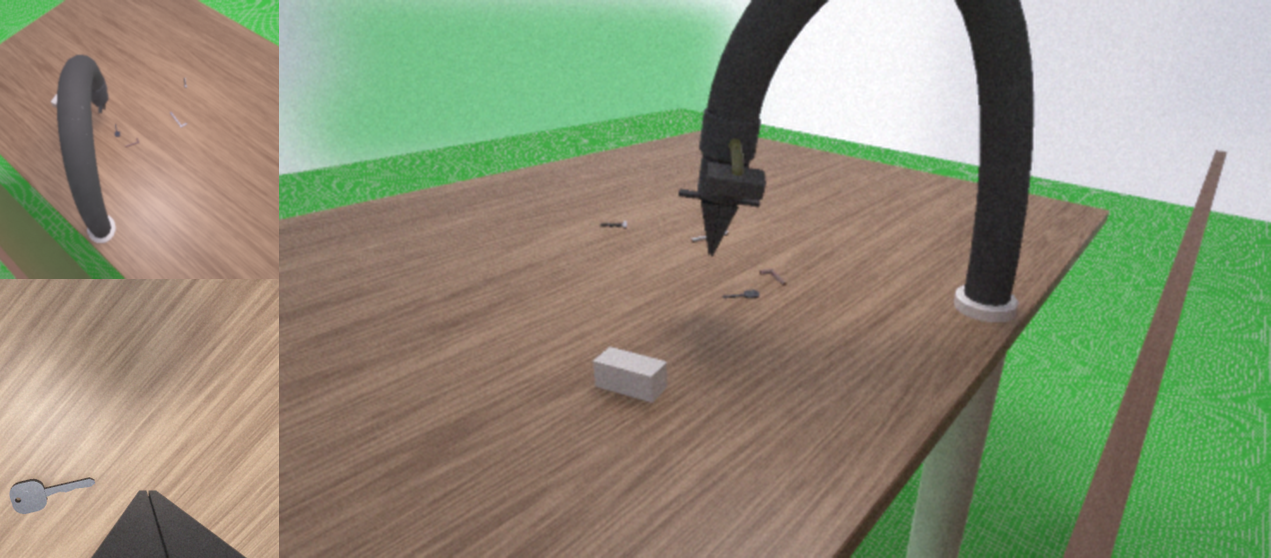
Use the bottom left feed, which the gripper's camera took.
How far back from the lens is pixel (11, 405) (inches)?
Roughly 8 in.

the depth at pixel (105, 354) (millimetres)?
Roughly 193 mm.

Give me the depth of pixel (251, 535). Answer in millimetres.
Roughly 256 mm.

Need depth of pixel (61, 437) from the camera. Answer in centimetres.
Roughly 20 cm.

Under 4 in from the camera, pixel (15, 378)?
No.

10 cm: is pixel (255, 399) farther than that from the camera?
Yes.

